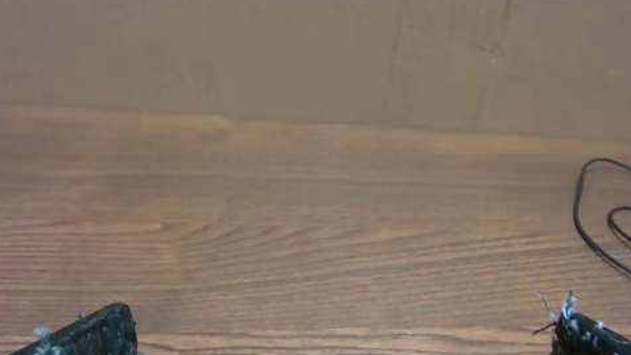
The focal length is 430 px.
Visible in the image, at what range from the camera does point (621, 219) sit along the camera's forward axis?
0.455 metres

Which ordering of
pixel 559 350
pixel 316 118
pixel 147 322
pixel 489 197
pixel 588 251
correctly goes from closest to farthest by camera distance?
pixel 559 350
pixel 147 322
pixel 588 251
pixel 489 197
pixel 316 118

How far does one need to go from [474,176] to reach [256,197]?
266 millimetres

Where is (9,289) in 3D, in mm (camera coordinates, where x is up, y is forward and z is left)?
(-80, 320, 216)

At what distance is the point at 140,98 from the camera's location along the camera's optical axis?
0.603m

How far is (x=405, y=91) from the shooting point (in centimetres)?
61.2

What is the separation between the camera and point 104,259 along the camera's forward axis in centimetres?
35.3

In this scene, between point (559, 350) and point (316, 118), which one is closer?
point (559, 350)

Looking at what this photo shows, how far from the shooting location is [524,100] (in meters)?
0.625

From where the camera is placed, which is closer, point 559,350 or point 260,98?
point 559,350

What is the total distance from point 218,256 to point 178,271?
33 mm

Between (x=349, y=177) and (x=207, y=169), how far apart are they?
0.158 metres

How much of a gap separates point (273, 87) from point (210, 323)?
37.6 cm

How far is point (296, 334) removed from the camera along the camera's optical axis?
0.981 feet

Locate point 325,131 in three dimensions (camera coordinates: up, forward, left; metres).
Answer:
(0.064, 0.599, -0.015)

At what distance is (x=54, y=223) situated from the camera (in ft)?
1.269

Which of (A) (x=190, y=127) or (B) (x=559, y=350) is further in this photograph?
(A) (x=190, y=127)

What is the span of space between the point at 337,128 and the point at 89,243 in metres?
0.346

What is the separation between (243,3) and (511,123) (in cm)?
42.7

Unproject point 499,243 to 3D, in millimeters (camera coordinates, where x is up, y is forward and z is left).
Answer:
(-64, 402, -179)

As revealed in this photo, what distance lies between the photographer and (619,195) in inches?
19.67

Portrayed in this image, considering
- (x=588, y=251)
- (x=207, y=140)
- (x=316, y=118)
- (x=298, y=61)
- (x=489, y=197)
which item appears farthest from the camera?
(x=316, y=118)

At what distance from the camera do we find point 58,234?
37.5cm
